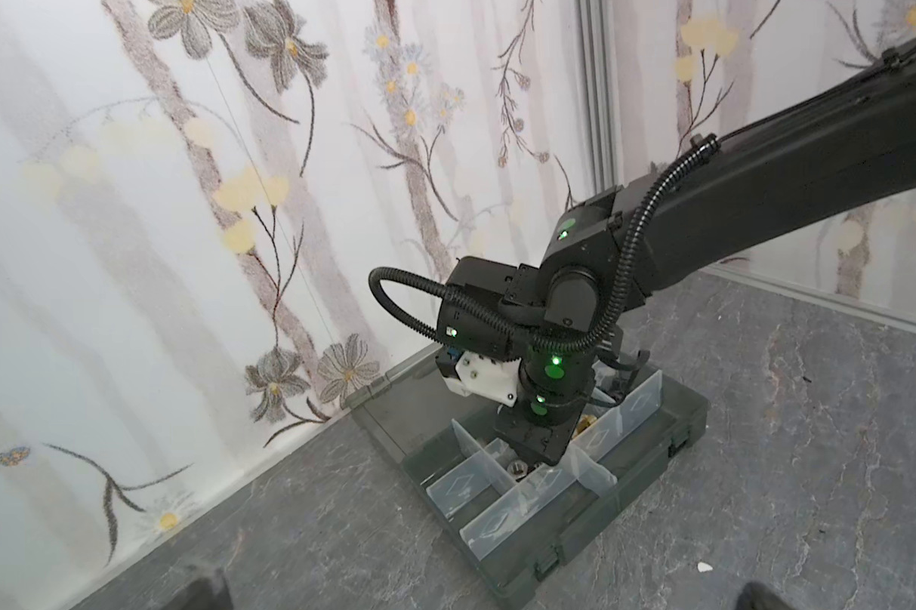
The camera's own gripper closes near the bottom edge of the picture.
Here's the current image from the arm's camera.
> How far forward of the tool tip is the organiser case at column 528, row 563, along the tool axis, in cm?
24.9 centimeters
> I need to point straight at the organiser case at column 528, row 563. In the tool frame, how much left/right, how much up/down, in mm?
right: 49 millimeters, down: 307 millimeters
